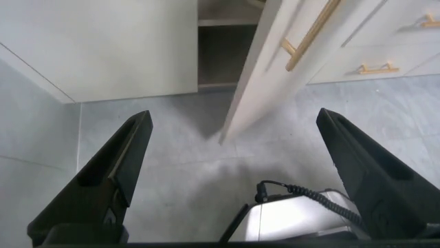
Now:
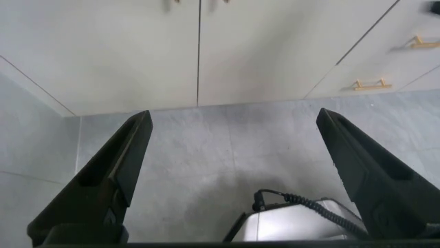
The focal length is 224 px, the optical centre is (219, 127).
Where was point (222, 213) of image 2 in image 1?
[224, 199]
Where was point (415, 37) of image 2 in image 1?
[426, 16]
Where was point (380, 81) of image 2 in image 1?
[386, 65]
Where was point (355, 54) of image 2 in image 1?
[361, 34]
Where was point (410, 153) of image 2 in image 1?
[415, 140]
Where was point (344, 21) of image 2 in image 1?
out of view
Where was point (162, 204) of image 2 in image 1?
[164, 190]
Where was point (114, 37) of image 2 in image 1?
[110, 17]
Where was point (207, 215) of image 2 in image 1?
[209, 201]
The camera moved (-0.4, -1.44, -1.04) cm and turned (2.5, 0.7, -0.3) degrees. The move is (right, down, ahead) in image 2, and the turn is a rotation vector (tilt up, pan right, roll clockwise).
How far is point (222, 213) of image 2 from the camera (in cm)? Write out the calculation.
In image 1: (224, 199)
Lens distortion: small
Without the rotation = (224, 199) rotated by (-2.5, -0.7, 0.3) degrees = (221, 210)
Parallax in y = 210 − 213 = -3 px, too small to triangulate
Depth by eye ≈ 78.1 cm
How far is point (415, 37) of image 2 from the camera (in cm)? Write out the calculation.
In image 1: (426, 16)
Lens distortion: small
Without the rotation = (426, 16) rotated by (-2.5, -0.7, 0.3) degrees = (417, 30)
Parallax in y = 30 − 37 = -7 px, too small to triangulate
Depth by eye ≈ 58.2 cm
